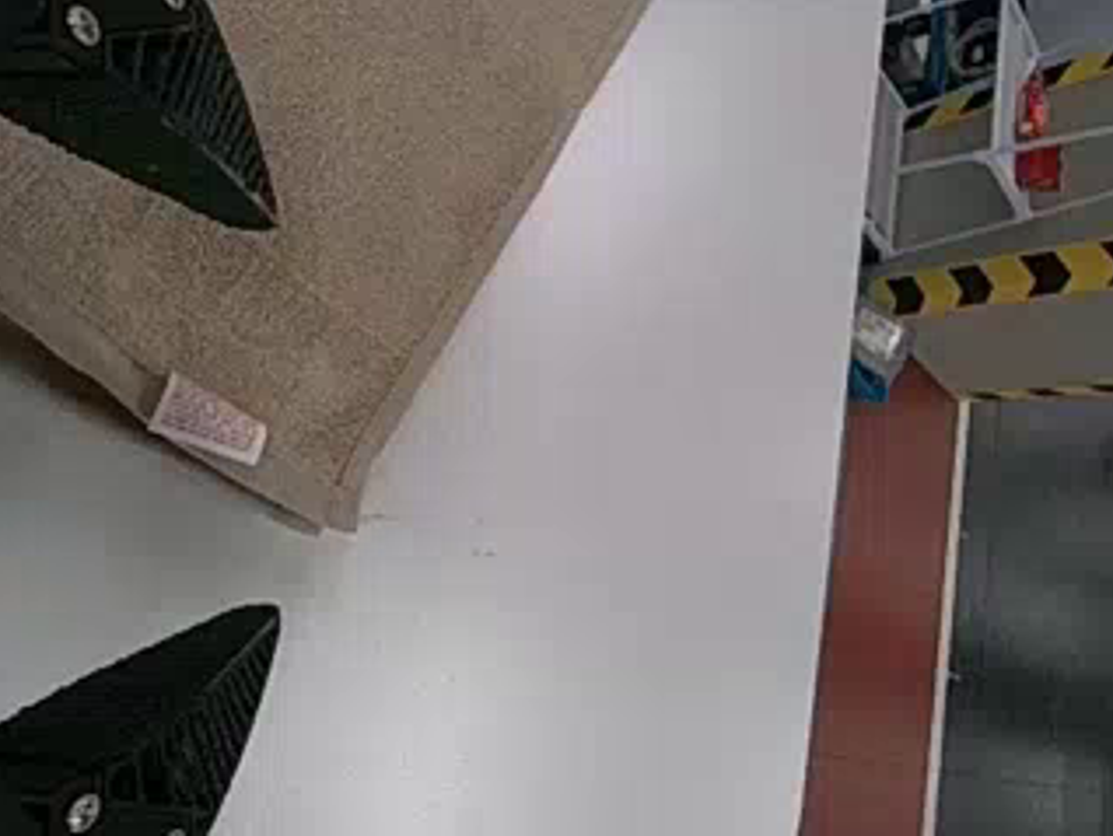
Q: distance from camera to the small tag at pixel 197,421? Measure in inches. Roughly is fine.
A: Roughly 8 in.
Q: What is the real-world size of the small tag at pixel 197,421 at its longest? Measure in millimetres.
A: 26 mm end to end.
